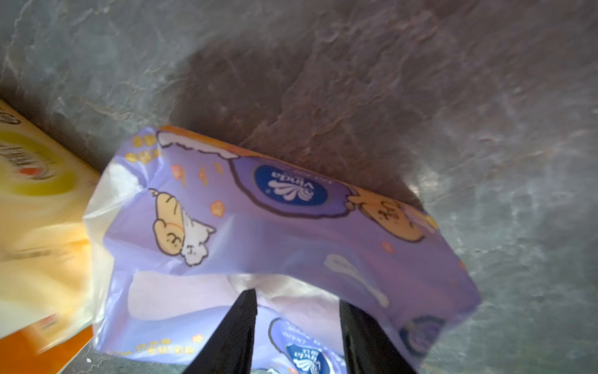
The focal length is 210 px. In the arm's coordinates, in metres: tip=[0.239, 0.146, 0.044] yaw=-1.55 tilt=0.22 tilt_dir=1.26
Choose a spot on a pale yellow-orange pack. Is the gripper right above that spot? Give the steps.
Pale yellow-orange pack: at (48, 182)
Going straight down, the gripper lands at: (308, 248)
Gap right in the picture ≈ -0.130 m
Gap up in the picture ≈ 0.042 m
Picture right, in the arm's axes = (cos(yaw), sin(yaw)) = (cos(-1.55), sin(-1.55)) = (0.021, -1.000)
Picture up, in the arm's axes = (-sin(yaw), cos(yaw)) = (1.000, 0.021)
Move = gap right · picture right + gap up · picture up = -0.130 · (0.021, -1.000) + 0.042 · (1.000, 0.021) = (0.039, 0.131) m
Goal = tip + move = (0.239, 0.146) + (0.039, 0.131) = (0.278, 0.277) m
Length of the move = √(0.039² + 0.131²) = 0.137 m
Lined up (within 0.02 m)? 0.137 ≥ 0.02, so no
